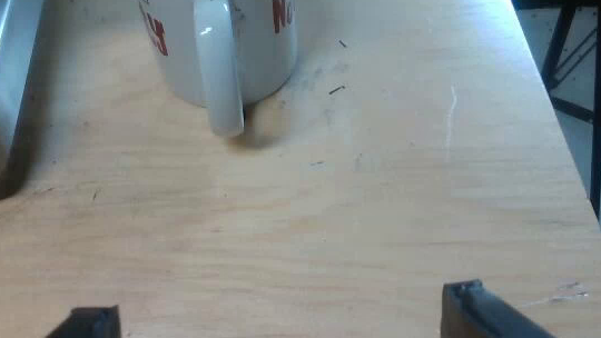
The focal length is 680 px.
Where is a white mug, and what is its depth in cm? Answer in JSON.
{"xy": [216, 2], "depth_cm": 29.6}
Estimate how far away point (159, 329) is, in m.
0.296
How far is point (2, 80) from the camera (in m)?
0.337
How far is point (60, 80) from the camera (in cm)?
39.5
